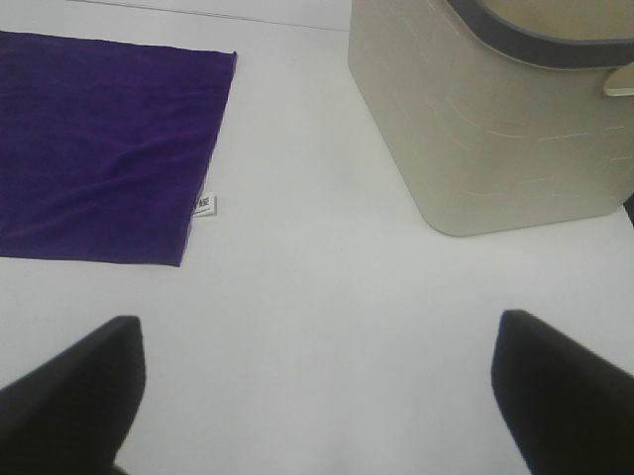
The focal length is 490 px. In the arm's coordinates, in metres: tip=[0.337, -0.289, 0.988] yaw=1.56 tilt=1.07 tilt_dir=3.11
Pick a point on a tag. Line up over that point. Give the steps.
Tag: at (205, 207)
Spot straight below the gripper: below the picture
Gap right in the picture ≈ -0.087 m
Gap up in the picture ≈ 0.255 m
Picture right, in the arm's axes = (cos(yaw), sin(yaw)) = (cos(1.56), sin(1.56)) = (0.011, 1.000)
Picture up, in the arm's axes = (-sin(yaw), cos(yaw)) = (-1.000, 0.011)
Move = gap right * picture right + gap up * picture up = -0.087 * (0.011, 1.000) + 0.255 * (-1.000, 0.011) = (-0.256, -0.084) m
New position = tip + move = (0.337, -0.289) + (-0.256, -0.084) = (0.081, -0.373) m
Distance to move = sqrt((-0.256)^2 + (-0.084)^2) = 0.269 m
Lined up before the move (within 0.02 m)? 0.269 >= 0.02, so no
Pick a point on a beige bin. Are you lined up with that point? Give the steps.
Beige bin: at (507, 134)
Spot straight below the gripper: below the picture
Gap right in the picture ≈ 0.144 m
Gap up in the picture ≈ 0.220 m
Picture right, in the arm's axes = (cos(yaw), sin(yaw)) = (cos(1.56), sin(1.56)) = (0.011, 1.000)
Picture up, in the arm's axes = (-sin(yaw), cos(yaw)) = (-1.000, 0.011)
Move = gap right * picture right + gap up * picture up = 0.144 * (0.011, 1.000) + 0.220 * (-1.000, 0.011) = (-0.218, 0.146) m
New position = tip + move = (0.337, -0.289) + (-0.218, 0.146) = (0.119, -0.143) m
Distance to move = sqrt((-0.218)^2 + 0.146^2) = 0.262 m
Lined up (within 0.02 m)? 0.262 >= 0.02, so no
